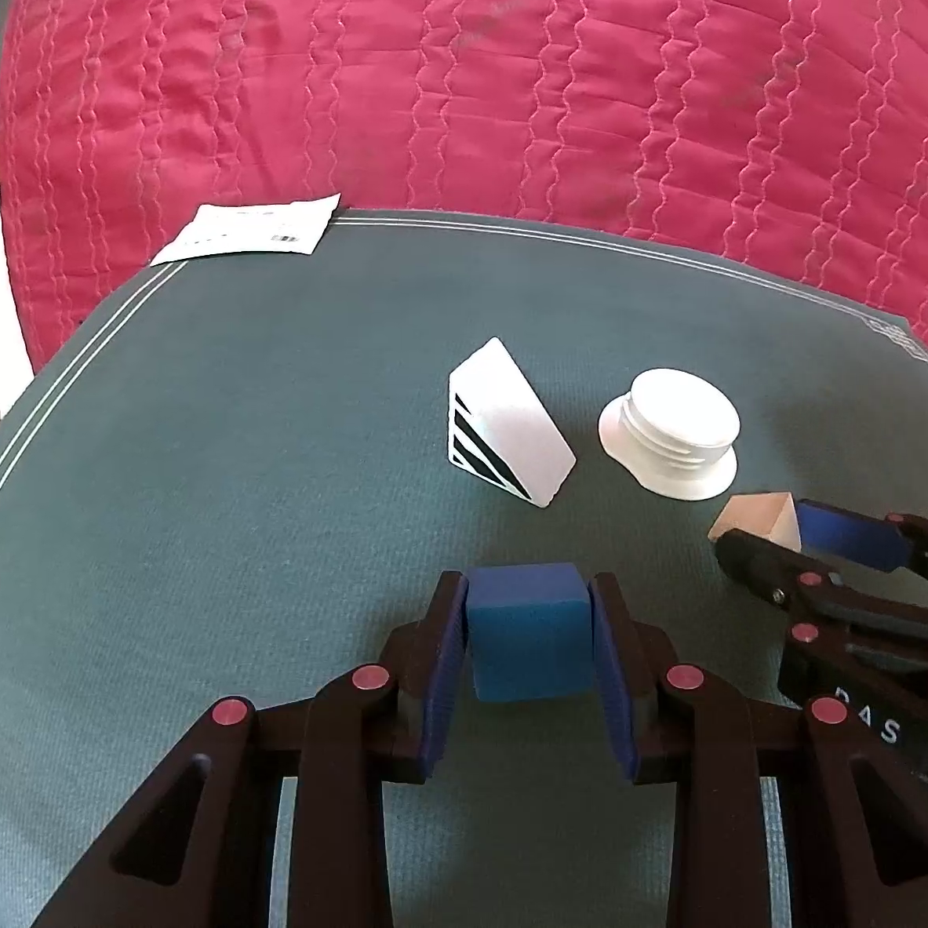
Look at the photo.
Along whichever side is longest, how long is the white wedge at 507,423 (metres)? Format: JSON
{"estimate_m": 0.060}
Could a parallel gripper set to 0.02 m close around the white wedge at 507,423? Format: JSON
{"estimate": false}
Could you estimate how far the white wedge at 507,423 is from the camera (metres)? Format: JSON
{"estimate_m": 0.169}
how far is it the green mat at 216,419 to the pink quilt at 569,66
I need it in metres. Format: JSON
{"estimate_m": 0.374}
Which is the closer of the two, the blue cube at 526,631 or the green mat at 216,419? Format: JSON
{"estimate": "blue cube"}
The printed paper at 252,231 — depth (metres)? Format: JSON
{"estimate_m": 0.308}
